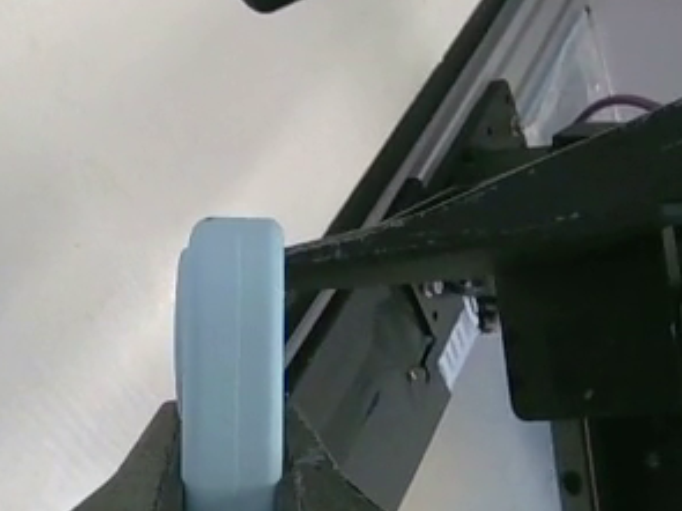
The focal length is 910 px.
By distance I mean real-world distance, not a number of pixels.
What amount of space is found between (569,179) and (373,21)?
0.368 meters

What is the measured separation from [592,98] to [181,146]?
1.767ft

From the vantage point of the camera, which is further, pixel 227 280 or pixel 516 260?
pixel 516 260

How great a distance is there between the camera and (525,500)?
72.0 cm

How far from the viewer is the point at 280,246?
4.71 inches

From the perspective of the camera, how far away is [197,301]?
11.3cm

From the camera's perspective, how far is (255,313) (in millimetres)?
113

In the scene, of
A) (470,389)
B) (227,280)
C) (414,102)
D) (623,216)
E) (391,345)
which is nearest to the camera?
(227,280)

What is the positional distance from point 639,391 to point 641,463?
0.026 meters

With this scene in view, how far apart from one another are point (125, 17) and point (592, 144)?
0.792ft

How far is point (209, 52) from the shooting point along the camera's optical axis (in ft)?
1.351

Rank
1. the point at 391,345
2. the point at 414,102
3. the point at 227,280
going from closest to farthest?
the point at 227,280
the point at 391,345
the point at 414,102

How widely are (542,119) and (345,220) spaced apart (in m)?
0.296

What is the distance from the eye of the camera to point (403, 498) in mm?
555

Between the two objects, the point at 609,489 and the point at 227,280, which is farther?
the point at 609,489

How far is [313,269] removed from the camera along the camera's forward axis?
0.189m

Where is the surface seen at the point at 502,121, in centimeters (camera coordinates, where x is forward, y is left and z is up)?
(66.0, -11.2, 9.3)

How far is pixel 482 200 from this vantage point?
188mm

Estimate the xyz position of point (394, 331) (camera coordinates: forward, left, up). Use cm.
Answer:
(53.8, -3.0, -4.5)

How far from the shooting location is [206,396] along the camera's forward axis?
0.110 meters

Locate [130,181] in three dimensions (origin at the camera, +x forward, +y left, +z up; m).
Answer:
(0.368, 0.086, 0.030)

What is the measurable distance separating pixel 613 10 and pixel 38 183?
2.058 feet

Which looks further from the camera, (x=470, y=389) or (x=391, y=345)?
(x=470, y=389)
